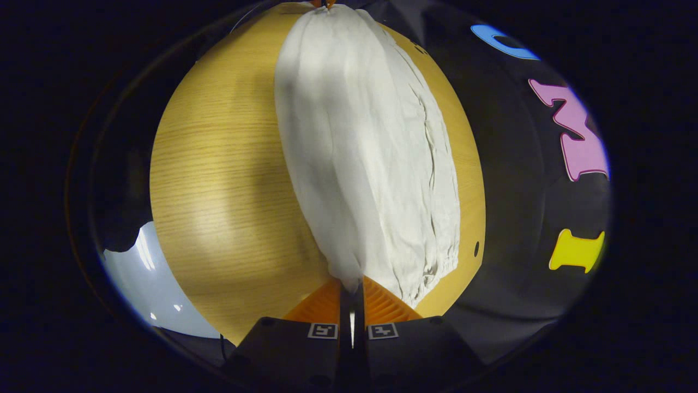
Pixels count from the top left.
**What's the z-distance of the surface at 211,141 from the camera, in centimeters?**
The depth is 9 cm.

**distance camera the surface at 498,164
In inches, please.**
Depth: 19 in.

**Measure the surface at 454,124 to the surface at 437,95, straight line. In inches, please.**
approx 4 in

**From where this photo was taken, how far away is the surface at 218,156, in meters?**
That's 0.10 m.

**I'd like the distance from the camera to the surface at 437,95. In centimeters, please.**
It's roughly 35 cm from the lens.

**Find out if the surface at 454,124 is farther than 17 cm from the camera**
yes

